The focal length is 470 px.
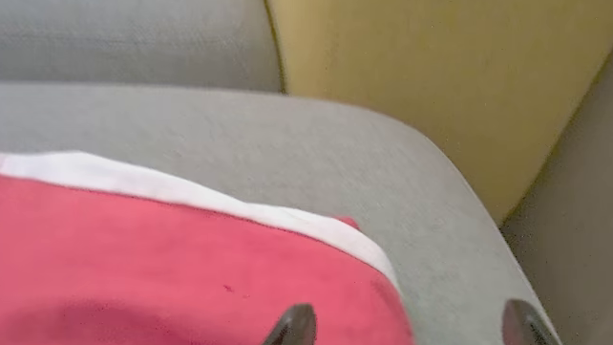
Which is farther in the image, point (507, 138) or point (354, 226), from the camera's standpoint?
point (507, 138)

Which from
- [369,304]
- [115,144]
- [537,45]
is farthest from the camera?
[537,45]

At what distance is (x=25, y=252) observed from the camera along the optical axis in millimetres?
208

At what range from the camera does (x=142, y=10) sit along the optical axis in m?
0.49

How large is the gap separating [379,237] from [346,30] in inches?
9.27

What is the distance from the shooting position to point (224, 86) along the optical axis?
1.540 ft

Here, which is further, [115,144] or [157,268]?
[115,144]

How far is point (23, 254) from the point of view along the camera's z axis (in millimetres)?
207

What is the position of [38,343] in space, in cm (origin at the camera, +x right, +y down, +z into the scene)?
(-9.5, 6.1, 17.8)

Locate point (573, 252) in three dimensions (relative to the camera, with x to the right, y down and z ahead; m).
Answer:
(0.339, 0.095, 0.549)

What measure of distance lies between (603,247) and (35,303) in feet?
1.81

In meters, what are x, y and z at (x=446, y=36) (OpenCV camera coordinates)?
(0.117, -0.112, 0.410)

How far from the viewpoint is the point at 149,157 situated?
296 millimetres

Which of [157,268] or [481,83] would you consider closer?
[157,268]

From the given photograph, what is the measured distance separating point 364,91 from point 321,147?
148 mm

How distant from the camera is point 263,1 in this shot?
0.56 meters

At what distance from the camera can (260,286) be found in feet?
0.67

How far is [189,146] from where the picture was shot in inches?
12.15

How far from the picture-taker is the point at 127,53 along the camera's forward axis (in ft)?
1.48

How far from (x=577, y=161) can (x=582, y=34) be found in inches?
7.52

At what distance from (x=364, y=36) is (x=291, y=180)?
0.625ft

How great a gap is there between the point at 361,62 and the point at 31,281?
1.056 feet

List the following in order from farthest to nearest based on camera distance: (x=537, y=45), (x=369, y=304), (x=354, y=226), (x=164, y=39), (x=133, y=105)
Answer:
(x=164, y=39), (x=537, y=45), (x=133, y=105), (x=354, y=226), (x=369, y=304)
